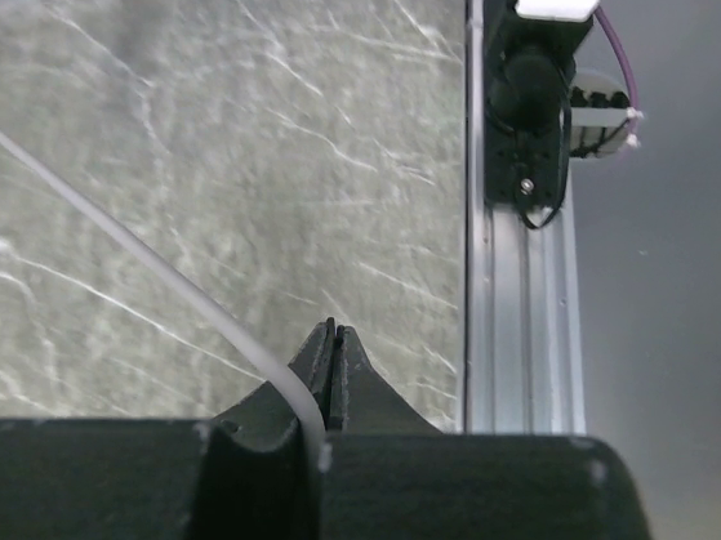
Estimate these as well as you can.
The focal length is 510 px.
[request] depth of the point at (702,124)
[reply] 46.6 cm from the camera.
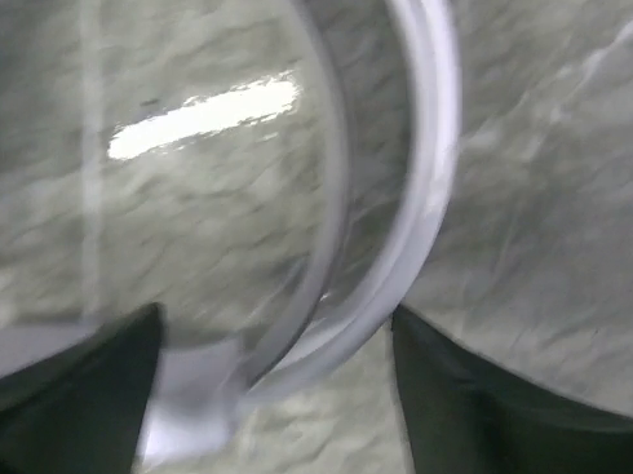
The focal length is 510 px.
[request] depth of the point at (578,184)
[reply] 15.9 cm from the camera.
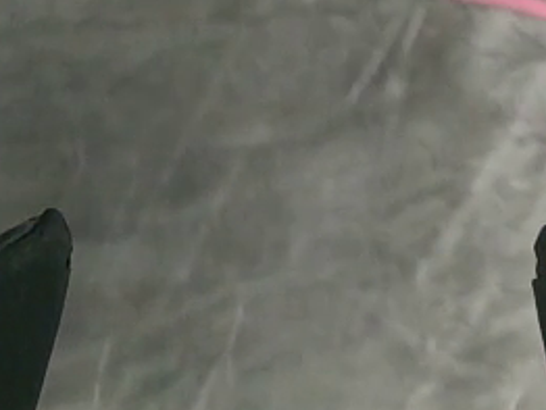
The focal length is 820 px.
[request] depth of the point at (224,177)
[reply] 19.2 cm from the camera.
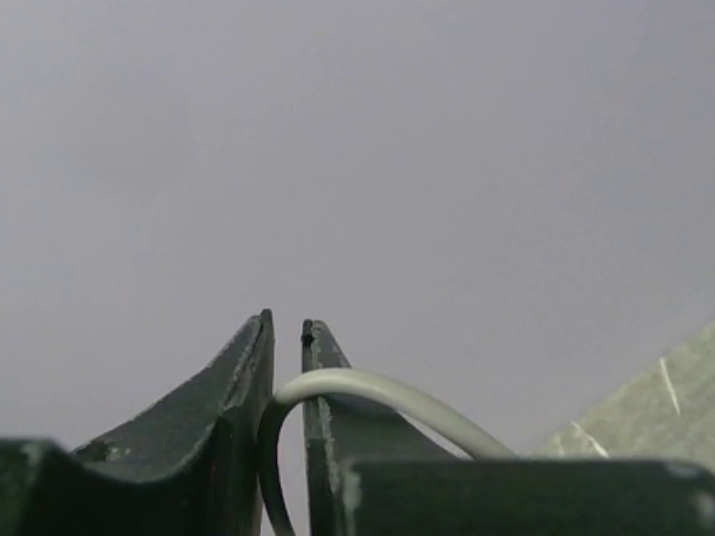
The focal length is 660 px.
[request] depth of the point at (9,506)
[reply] 3.5 cm from the camera.
